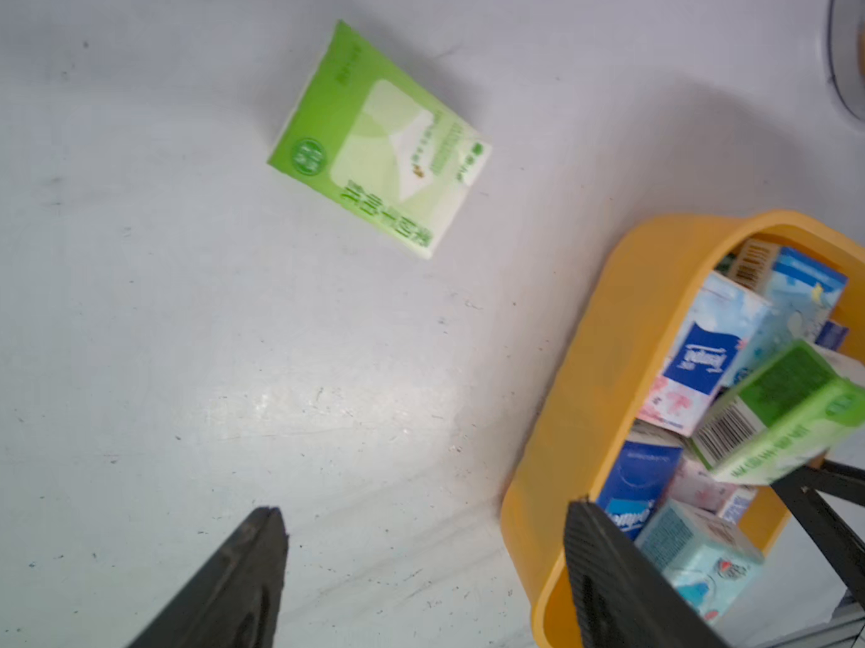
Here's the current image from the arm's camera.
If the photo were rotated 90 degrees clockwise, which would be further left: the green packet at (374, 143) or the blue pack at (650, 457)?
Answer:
The blue pack.
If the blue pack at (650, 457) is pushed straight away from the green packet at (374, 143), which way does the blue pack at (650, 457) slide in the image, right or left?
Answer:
Right.
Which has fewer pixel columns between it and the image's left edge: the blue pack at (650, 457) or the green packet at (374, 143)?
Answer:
The green packet.
